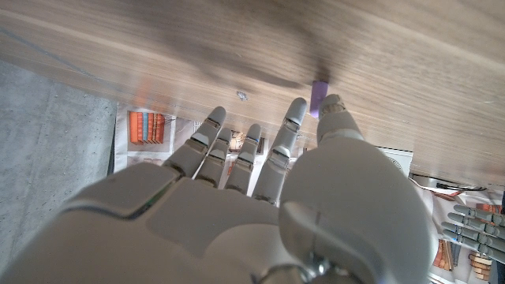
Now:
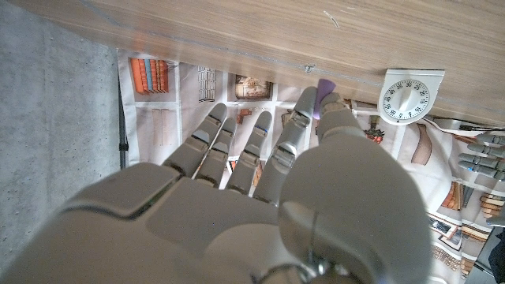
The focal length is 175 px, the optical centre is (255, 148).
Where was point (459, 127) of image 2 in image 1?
[436, 185]
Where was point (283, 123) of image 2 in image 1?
hidden
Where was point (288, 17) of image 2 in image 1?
[277, 111]
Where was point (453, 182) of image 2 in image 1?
[440, 240]
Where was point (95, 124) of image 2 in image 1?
[81, 173]
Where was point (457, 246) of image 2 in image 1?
out of view
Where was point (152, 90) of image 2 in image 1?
[147, 140]
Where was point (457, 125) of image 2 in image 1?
[434, 183]
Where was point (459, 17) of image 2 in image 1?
[414, 130]
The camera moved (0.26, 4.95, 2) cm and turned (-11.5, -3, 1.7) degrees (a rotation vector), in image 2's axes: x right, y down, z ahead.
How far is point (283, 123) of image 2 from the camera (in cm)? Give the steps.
Same point in image 1: hidden, so can't triangulate
Depth ≈ 68.5 cm
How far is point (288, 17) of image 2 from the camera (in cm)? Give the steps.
Same point in image 1: (277, 111)
Lens distortion: small, but non-square pixels can throw off triangulation
Depth ≈ 21.7 cm
